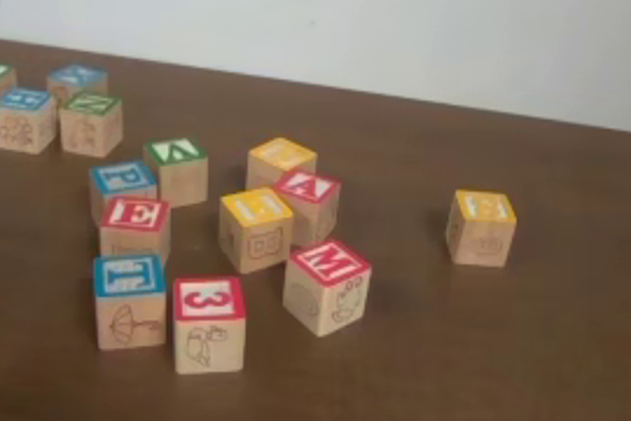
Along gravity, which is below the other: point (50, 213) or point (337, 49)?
point (50, 213)

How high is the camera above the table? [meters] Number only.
0.250

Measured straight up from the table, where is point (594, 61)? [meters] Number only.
0.056

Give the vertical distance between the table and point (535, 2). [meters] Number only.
0.094

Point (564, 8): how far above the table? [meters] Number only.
0.093

